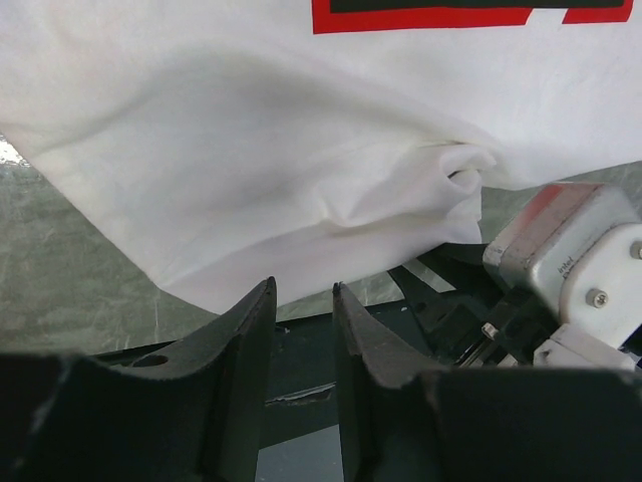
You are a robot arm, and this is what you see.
Looking down the gripper's axis, the fingertips are behind the white cloth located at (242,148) by 9.5 cm.
The TCP must translate sideways to align with the white cloth, by 3.8 cm left.
